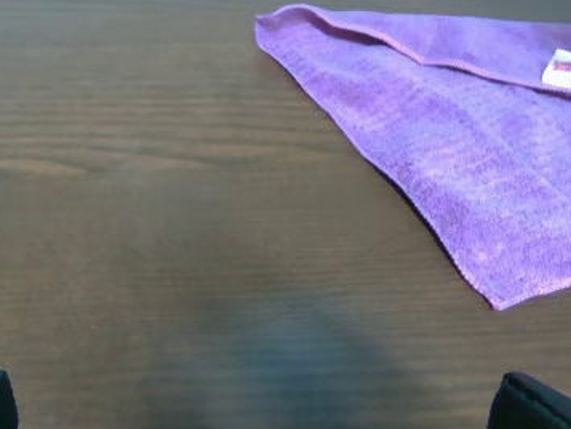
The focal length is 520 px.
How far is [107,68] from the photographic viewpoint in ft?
1.230

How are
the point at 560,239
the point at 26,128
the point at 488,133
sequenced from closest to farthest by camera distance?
1. the point at 560,239
2. the point at 26,128
3. the point at 488,133

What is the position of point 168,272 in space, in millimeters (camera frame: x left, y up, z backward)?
(60, -30, -261)

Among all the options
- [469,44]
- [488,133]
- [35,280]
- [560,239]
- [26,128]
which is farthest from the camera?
[469,44]

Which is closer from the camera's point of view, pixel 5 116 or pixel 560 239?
pixel 560 239

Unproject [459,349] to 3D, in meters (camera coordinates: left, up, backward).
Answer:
(-0.081, -0.063, -0.249)

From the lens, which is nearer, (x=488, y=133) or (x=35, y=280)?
(x=35, y=280)

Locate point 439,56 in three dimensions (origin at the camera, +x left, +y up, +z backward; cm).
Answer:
(-11.8, 12.2, -41.0)

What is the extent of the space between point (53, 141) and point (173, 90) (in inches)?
3.58

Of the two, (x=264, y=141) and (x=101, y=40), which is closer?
(x=264, y=141)

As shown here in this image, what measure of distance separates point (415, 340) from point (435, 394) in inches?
1.04

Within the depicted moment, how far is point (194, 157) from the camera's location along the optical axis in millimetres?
320

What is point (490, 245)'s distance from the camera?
0.293 metres

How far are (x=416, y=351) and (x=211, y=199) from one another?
136 millimetres

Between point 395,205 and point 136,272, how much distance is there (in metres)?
0.152

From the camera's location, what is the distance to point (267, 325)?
247mm

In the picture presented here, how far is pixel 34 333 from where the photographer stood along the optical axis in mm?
232

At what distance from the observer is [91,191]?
29.3 centimetres

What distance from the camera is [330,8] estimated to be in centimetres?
46.1

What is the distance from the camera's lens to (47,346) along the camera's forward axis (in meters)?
0.228

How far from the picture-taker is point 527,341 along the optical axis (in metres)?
0.255

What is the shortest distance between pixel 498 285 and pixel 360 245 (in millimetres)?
72

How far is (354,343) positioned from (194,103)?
0.655 feet
